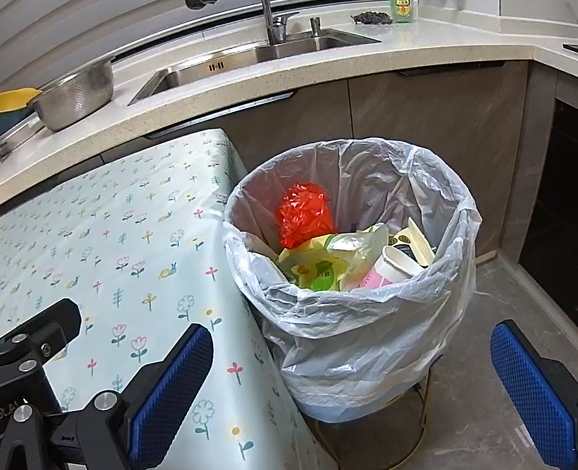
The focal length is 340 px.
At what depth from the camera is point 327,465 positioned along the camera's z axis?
13.76 inches

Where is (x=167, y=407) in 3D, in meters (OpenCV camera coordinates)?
(-0.035, 0.046, 0.082)

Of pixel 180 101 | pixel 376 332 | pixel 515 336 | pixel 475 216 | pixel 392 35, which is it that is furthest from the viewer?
pixel 392 35

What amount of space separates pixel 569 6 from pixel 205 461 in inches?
53.87

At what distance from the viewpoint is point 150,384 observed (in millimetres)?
82

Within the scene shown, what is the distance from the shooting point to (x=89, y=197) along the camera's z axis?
501 mm

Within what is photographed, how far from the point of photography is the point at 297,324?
266 millimetres

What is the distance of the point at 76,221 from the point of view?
1.446 feet

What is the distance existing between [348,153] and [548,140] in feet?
2.188

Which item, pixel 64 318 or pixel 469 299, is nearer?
pixel 64 318

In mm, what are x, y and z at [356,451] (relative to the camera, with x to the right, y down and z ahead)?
(154, 572, 773)

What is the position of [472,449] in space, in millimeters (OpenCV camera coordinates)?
(445, 567, 675)

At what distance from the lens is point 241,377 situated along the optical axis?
0.700ft

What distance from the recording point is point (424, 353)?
291mm

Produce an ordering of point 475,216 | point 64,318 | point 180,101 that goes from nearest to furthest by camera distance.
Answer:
point 64,318 < point 475,216 < point 180,101

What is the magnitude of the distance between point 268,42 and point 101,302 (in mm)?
961

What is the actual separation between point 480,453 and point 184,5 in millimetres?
1601

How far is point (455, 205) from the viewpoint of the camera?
1.051ft

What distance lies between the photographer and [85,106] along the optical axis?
2.302ft

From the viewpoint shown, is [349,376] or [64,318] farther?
[349,376]

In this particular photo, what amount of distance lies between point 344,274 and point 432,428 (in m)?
0.708

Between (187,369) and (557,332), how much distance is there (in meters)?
1.158

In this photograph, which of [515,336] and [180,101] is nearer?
[515,336]
